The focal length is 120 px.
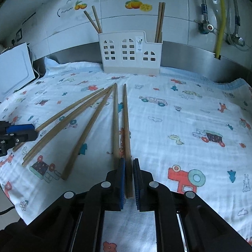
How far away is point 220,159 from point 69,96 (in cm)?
31.8

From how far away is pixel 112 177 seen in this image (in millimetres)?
88

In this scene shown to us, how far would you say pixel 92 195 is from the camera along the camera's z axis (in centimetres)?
6.6

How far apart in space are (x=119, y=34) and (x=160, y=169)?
0.345 m

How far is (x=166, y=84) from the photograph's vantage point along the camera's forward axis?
0.940 ft

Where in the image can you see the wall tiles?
(176, 25)

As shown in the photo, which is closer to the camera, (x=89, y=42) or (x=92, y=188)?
(x=92, y=188)

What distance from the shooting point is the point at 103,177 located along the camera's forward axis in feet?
0.383

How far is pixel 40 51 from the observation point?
1.499 ft

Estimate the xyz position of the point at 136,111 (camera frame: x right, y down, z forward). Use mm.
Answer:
(17, -25, 200)

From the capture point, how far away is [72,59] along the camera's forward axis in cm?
45.3

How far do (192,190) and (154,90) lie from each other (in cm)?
21.8

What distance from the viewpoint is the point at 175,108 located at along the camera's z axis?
0.203m

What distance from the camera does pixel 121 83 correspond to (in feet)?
0.947

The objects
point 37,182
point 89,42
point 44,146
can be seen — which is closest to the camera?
point 37,182

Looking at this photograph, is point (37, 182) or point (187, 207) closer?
point (187, 207)

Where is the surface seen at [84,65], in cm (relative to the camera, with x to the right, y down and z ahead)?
(-17.2, -25.2, 42.9)

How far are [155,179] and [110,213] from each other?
5.7cm
